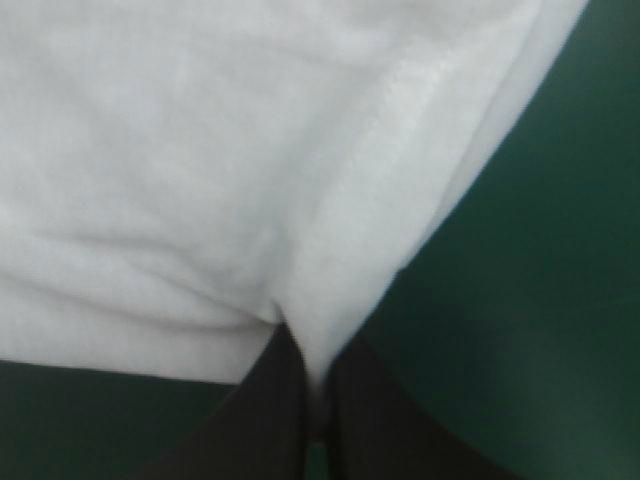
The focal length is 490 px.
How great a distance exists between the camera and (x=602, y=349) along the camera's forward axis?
0.112 m

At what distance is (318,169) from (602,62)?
0.053 m

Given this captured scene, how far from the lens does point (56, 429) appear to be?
0.432ft

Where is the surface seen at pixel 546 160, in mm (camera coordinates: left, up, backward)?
(-43, 10, -94)

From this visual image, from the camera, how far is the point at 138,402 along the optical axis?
126 millimetres

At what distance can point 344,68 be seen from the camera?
0.091 m

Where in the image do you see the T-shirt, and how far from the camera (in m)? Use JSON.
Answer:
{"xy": [200, 151], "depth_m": 0.099}

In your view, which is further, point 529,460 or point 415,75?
point 529,460

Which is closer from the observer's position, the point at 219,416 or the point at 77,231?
the point at 219,416

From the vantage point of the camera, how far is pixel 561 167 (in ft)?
0.310

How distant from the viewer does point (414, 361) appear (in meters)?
0.117

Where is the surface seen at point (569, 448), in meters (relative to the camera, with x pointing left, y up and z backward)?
(-0.062, -0.058, -0.123)

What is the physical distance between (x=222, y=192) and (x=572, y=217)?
7.0cm

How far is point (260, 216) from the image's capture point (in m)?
0.104

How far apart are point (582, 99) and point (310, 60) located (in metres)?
0.049

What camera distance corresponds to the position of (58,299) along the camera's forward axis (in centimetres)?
11.4

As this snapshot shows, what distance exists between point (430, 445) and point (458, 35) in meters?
0.066

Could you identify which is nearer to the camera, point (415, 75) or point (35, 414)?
point (415, 75)
